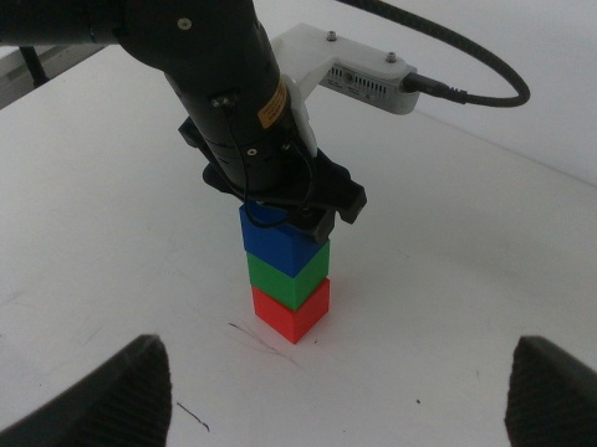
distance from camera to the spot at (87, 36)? 22.4 cm
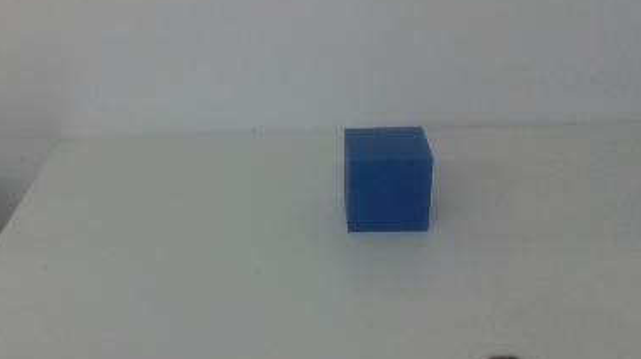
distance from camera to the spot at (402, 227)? 48.1 cm
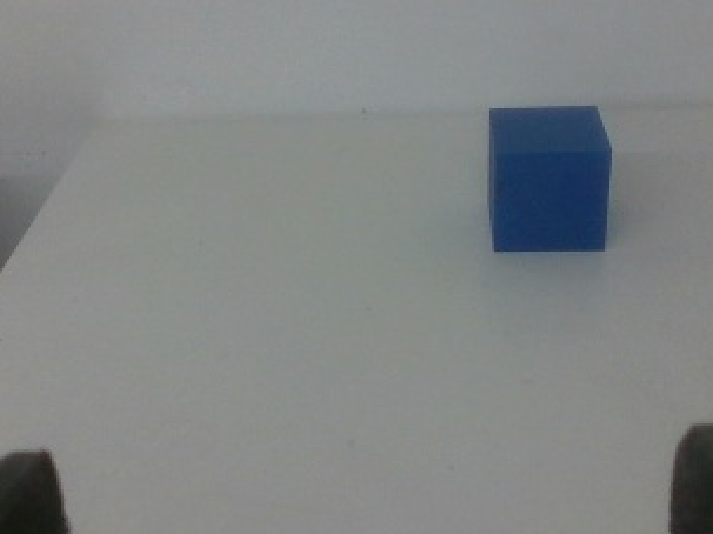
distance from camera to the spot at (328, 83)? 61.9 cm
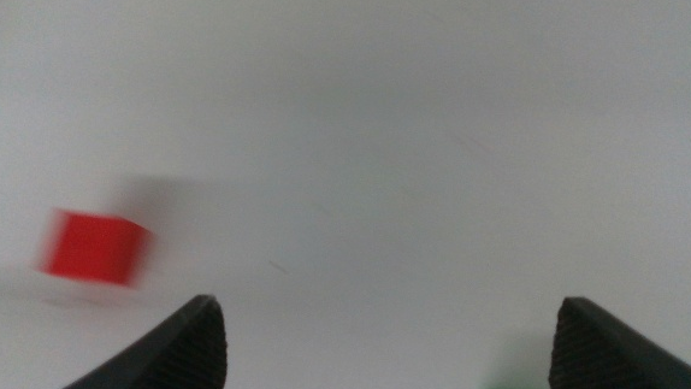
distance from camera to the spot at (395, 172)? 46.4 cm
